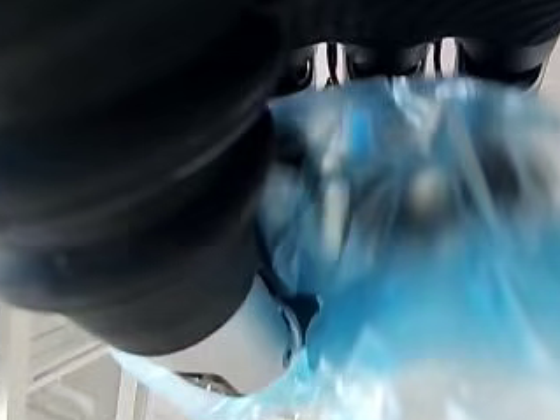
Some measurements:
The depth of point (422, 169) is 4.1 inches.
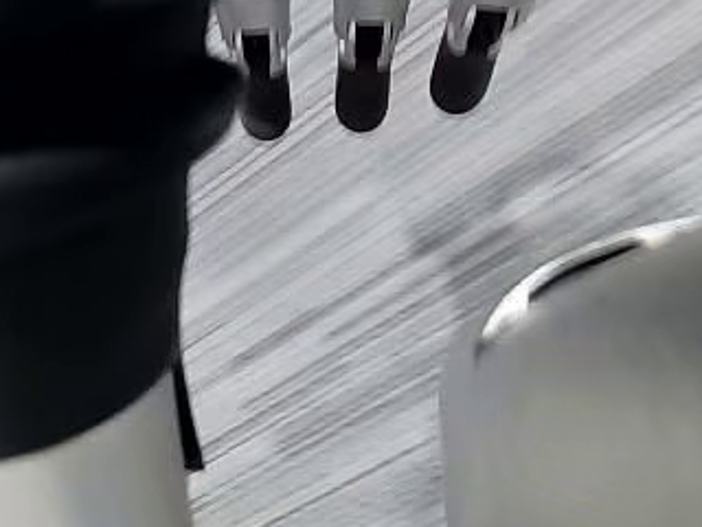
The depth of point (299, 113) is 26.5 inches.
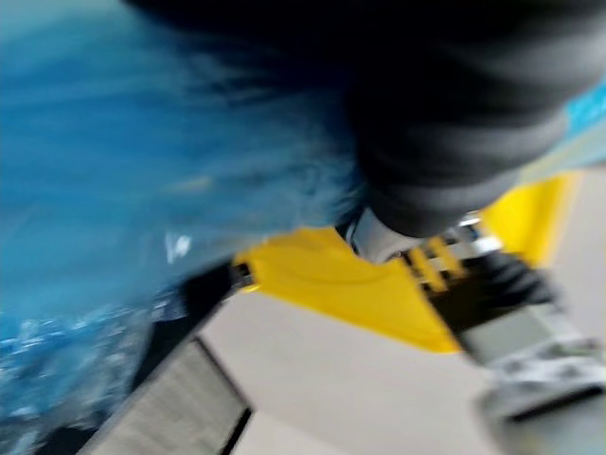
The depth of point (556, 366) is 4.0 inches.
